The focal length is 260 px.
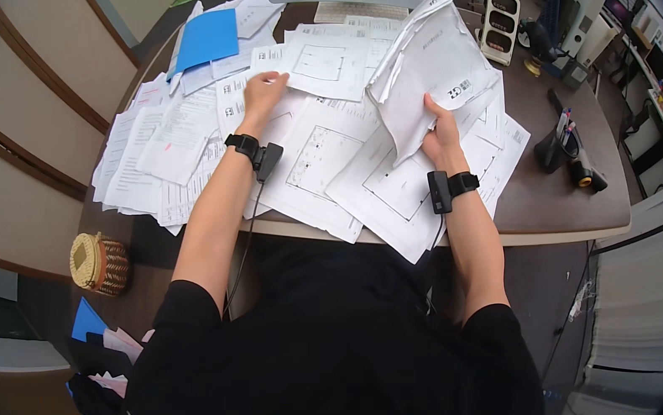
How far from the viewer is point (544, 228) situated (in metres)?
0.444

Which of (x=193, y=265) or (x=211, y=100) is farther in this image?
(x=211, y=100)

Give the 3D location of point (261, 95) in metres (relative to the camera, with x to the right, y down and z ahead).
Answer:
(-0.126, -0.204, 0.425)

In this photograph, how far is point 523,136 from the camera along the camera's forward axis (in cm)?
46.7

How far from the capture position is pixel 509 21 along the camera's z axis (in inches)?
16.97

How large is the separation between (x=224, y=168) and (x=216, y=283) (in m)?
0.172

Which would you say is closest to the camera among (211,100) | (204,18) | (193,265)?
(193,265)

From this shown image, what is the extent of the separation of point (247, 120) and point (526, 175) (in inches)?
23.15

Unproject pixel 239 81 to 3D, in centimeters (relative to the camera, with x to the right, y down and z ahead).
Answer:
(-22.0, -30.3, 53.8)

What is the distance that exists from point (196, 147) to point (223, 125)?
0.077m

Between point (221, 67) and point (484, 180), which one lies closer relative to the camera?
point (484, 180)

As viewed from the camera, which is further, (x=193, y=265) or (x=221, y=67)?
(x=221, y=67)

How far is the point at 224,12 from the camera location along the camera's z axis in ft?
2.092

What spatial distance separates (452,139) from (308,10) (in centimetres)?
58.8

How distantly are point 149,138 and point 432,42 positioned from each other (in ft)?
2.147

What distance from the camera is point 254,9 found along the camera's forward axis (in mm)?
634

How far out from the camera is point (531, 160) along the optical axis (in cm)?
45.6

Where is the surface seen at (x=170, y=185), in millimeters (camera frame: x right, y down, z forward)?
(-338, -45, 464)

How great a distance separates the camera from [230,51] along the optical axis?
0.571 metres

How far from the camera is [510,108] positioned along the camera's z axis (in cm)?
48.8

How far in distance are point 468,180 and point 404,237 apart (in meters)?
0.149

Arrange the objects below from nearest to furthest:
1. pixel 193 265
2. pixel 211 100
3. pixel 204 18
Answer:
pixel 193 265, pixel 211 100, pixel 204 18

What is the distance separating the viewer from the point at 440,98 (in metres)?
0.415
